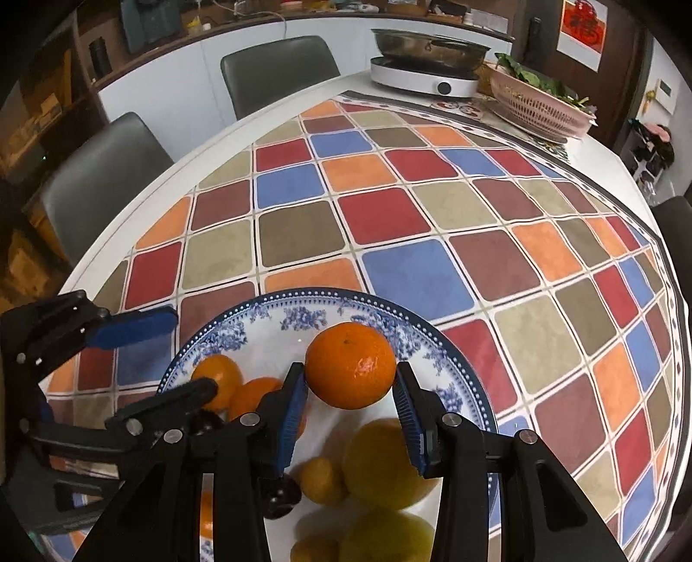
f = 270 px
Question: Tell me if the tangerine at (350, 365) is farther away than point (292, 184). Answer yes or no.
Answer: No

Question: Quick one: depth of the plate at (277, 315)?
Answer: 16.7 cm

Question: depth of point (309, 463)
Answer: 11.6 cm

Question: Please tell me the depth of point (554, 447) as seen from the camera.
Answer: 12.0 cm

